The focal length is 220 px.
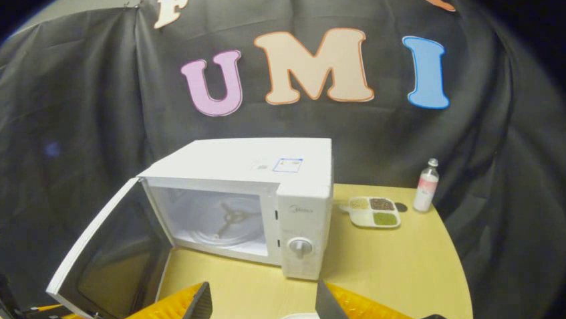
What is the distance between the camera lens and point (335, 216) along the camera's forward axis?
0.611 m

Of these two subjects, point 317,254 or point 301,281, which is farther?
point 301,281

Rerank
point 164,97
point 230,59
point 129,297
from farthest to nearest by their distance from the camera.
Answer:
point 164,97, point 230,59, point 129,297

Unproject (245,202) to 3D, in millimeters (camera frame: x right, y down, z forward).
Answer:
(-118, 154, 642)

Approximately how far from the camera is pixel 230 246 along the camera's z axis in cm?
46.0

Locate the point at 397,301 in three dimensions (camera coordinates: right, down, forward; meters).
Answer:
(0.253, 0.310, 0.291)

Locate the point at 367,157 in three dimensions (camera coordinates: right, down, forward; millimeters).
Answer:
(307, -19, 725)

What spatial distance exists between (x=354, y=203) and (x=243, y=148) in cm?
40.8

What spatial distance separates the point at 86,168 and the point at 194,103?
61.7cm

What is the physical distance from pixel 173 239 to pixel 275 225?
0.349 m

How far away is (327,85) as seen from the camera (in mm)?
658

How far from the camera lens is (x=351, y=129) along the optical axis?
70.2cm

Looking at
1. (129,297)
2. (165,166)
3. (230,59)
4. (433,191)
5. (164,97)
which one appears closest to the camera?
(129,297)

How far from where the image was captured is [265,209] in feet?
1.221

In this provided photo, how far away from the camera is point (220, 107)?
80.4cm

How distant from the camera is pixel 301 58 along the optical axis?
0.636 m

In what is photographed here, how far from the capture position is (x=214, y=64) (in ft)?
2.374

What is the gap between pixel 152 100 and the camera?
853 mm

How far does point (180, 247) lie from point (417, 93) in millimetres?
938

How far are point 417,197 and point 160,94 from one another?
44.70 inches

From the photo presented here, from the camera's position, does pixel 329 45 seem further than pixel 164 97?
No

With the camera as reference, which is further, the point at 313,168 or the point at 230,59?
the point at 230,59

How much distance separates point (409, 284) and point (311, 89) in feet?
2.270
